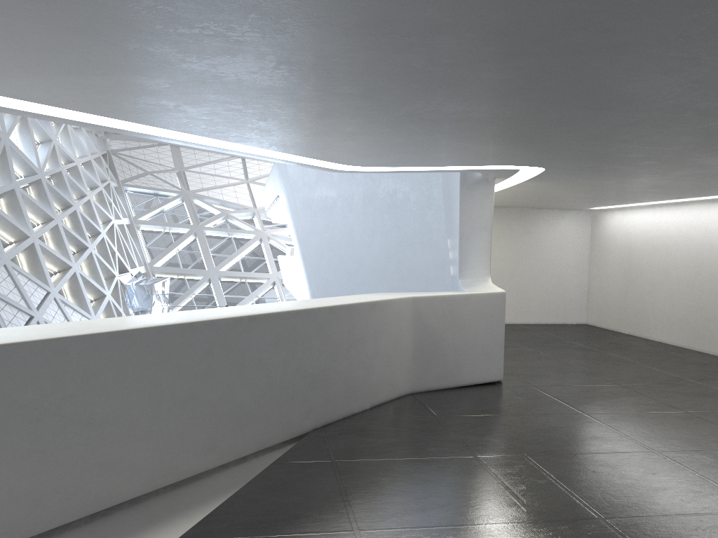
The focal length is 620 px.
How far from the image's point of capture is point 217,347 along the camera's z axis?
6.93 metres

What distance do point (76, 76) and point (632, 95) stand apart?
185 inches

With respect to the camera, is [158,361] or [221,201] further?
[221,201]

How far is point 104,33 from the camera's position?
3930 millimetres

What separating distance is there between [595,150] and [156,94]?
586 cm

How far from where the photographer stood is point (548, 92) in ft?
17.9

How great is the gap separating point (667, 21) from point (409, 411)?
6.88m

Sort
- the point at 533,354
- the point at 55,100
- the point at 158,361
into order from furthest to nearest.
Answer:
the point at 533,354, the point at 158,361, the point at 55,100

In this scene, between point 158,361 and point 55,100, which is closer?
point 55,100

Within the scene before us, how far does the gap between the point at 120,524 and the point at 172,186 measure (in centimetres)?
4785

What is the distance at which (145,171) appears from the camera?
167ft

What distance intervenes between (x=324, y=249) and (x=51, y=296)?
43.1 feet

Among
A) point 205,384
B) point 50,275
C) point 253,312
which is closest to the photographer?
point 205,384

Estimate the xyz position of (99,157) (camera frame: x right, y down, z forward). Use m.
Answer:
(-19.99, -8.55, 47.85)

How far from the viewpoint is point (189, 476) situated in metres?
6.69

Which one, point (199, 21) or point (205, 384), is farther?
point (205, 384)

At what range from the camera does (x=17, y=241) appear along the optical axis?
89.0 ft

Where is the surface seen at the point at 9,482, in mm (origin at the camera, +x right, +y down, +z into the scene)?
(-2868, 1752, 5102)

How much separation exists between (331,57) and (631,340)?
15.8 meters

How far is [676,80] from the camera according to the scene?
502 cm

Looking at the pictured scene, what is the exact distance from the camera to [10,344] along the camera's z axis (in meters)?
5.07

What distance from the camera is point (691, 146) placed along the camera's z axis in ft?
26.0

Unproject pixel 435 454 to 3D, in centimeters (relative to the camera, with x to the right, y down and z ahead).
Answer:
(92, 226, 755)
